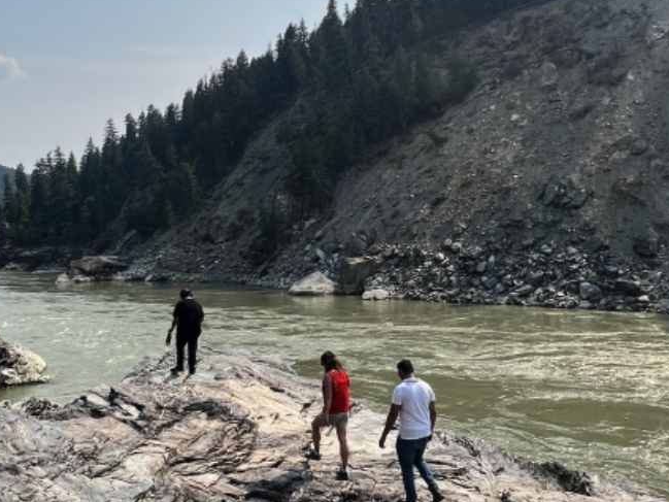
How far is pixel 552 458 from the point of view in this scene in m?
12.6

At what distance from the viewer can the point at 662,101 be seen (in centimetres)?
4744

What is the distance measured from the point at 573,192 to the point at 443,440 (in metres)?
36.3

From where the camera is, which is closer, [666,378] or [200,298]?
[666,378]

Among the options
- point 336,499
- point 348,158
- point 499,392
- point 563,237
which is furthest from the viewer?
point 348,158

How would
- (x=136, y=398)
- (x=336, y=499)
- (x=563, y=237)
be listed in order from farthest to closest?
(x=563, y=237) > (x=136, y=398) > (x=336, y=499)

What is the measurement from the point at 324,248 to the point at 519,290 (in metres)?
19.8

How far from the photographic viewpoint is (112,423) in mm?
9987

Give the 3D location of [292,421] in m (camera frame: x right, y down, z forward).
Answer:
(-0.84, 3.32, 11.79)

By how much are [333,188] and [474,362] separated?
4316 cm

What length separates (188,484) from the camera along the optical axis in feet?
27.9

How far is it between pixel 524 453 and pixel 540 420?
2.53m

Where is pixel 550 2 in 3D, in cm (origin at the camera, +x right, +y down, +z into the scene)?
(2390, -2769, 6945)

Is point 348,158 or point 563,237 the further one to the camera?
point 348,158

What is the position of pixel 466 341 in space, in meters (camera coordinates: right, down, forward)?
(5.42, 3.77, 25.82)

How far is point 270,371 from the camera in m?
15.1

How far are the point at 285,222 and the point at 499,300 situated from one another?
2989 cm

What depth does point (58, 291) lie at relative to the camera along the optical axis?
49.2m

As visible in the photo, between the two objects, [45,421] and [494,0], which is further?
[494,0]

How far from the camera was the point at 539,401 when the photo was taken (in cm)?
1679

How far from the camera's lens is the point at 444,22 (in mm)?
76981

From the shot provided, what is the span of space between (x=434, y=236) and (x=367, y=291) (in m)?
7.24

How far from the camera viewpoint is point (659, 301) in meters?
34.3
